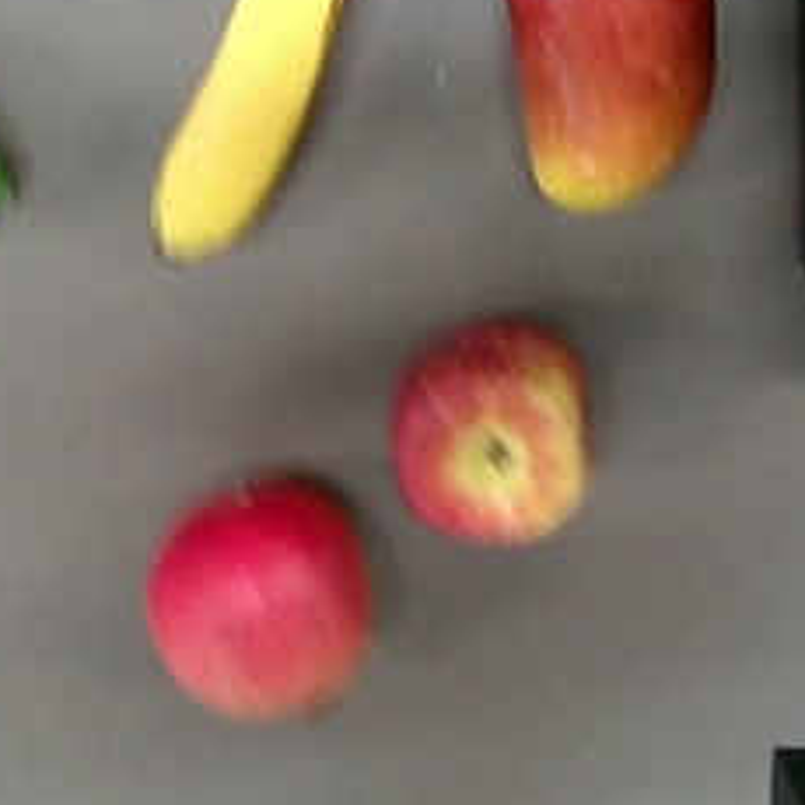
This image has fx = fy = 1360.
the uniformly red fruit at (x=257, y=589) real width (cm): 7.5
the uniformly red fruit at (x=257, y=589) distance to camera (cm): 44.7
